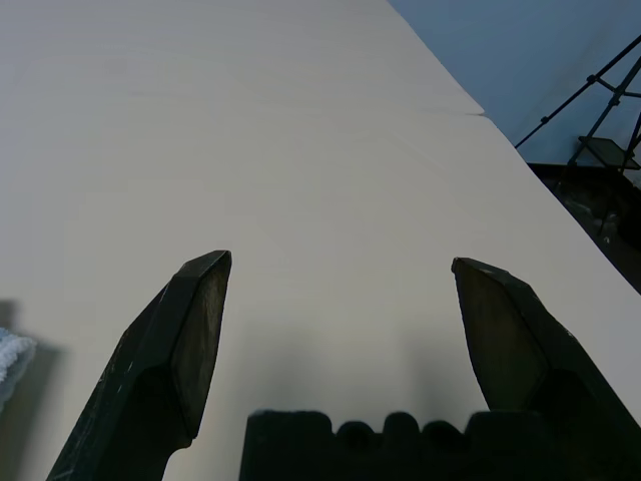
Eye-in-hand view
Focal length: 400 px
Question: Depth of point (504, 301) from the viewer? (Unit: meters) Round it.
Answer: 0.09 m

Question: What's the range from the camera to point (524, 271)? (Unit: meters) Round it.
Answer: 0.24 m

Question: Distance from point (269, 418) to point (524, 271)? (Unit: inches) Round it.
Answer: 9 in

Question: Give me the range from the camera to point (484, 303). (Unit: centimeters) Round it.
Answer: 10 cm

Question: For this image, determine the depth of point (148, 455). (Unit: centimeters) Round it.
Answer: 7 cm

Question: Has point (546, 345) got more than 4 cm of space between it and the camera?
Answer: Yes

